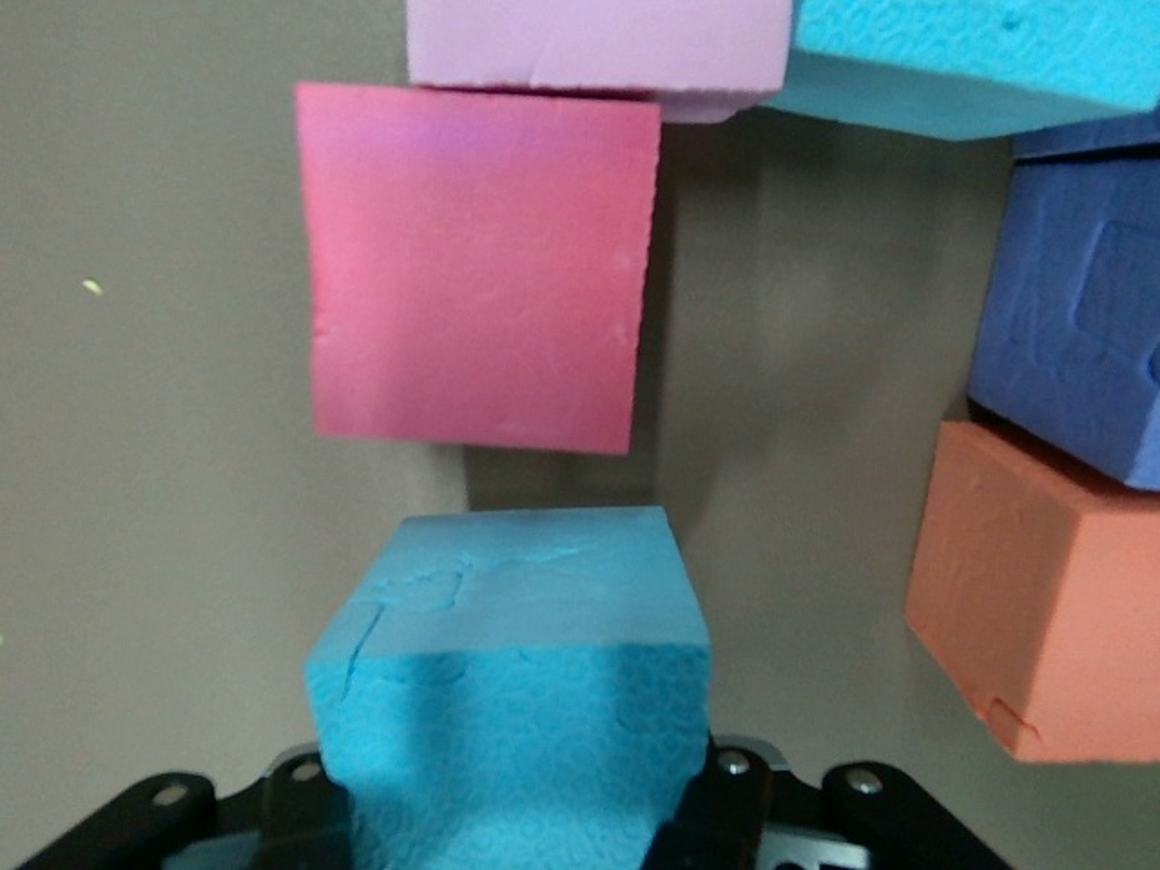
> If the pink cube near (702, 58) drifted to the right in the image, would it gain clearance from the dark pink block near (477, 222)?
yes
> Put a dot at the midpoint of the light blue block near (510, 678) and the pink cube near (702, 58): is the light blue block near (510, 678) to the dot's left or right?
left
